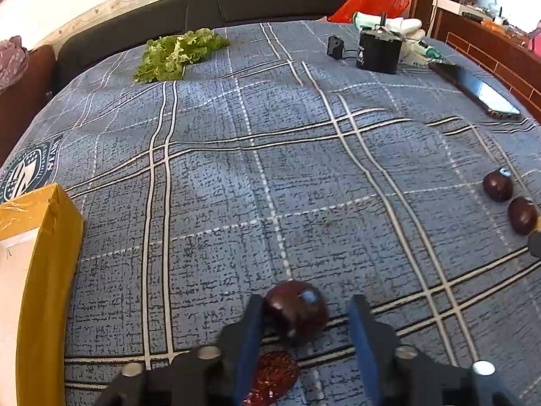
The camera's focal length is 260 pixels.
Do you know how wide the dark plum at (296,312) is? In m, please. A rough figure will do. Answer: 0.03 m
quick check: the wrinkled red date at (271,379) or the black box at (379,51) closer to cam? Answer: the wrinkled red date
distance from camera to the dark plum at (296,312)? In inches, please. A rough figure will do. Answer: 4 in
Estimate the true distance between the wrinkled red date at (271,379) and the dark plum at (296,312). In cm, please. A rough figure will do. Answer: 3 cm
